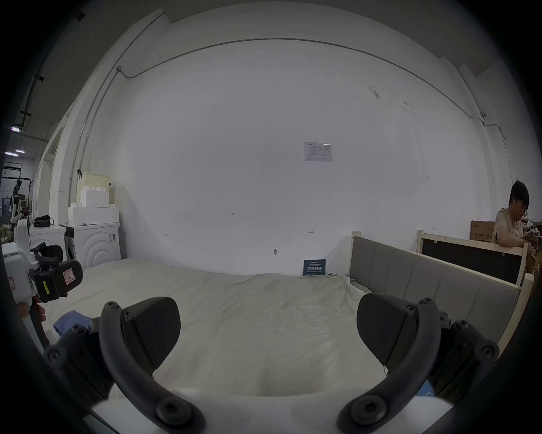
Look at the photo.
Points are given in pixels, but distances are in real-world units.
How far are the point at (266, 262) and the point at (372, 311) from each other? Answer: 119cm
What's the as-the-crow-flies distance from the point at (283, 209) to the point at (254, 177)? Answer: 33cm
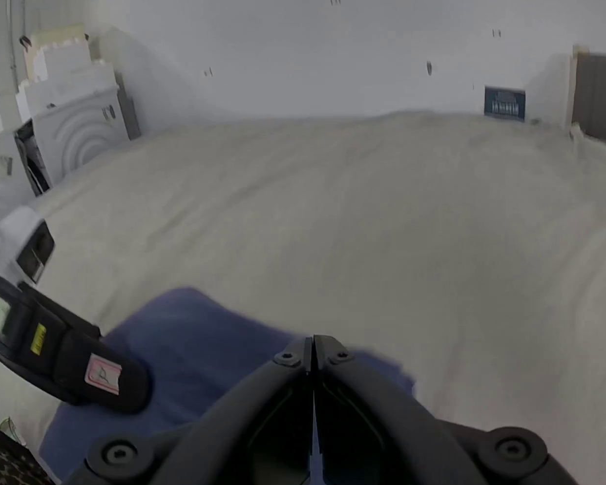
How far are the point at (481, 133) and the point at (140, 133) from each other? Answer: 178cm
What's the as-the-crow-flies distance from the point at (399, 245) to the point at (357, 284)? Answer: 8cm
